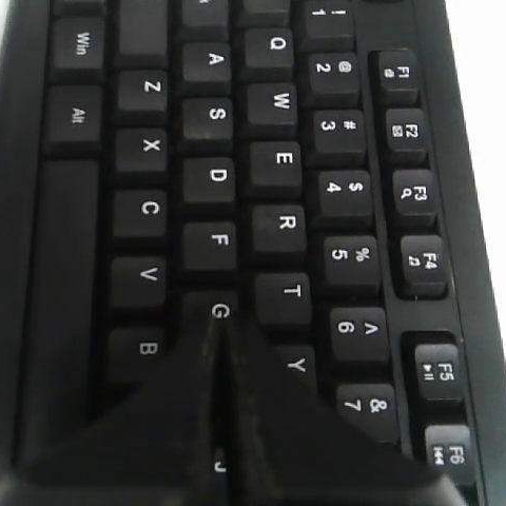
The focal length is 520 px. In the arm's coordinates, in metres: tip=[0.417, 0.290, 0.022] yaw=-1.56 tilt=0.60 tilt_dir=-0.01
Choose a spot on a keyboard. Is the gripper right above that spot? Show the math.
Keyboard: at (218, 158)
Going straight down, the gripper lands at: (219, 375)
Offset right in the image ≈ -0.001 m
Offset up in the image ≈ 0.059 m
Image right, in the arm's axes = (cos(yaw), sin(yaw)) = (cos(-1.56), sin(-1.56)) = (0.011, -1.000)
Image up, in the arm's axes = (-sin(yaw), cos(yaw)) = (1.000, 0.011)
Move = offset right · image right + offset up · image up = -0.001 · (0.011, -1.000) + 0.059 · (1.000, 0.011) = (0.059, 0.002) m
New position = tip + move = (0.417, 0.290) + (0.059, 0.002) = (0.476, 0.292) m
Distance to move = √(0.059² + 0.002²) = 0.059 m
Lined up (within 0.02 m)? 0.059 ≥ 0.02, so no
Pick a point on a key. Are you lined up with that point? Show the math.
Key: at (73, 132)
Going straight down, the gripper lands at: (219, 375)
Offset right in the image ≈ -0.042 m
Offset up in the image ≈ 0.065 m
Image right, in the arm's axes = (cos(yaw), sin(yaw)) = (cos(-1.56), sin(-1.56)) = (0.011, -1.000)
Image up, in the arm's axes = (-sin(yaw), cos(yaw)) = (1.000, 0.011)
Move = offset right · image right + offset up · image up = -0.042 · (0.011, -1.000) + 0.065 · (1.000, 0.011) = (0.065, 0.043) m
New position = tip + move = (0.417, 0.290) + (0.065, 0.043) = (0.482, 0.333) m
Distance to move = √(0.065² + 0.043²) = 0.078 m
Lined up (within 0.02 m)? 0.078 ≥ 0.02, so no
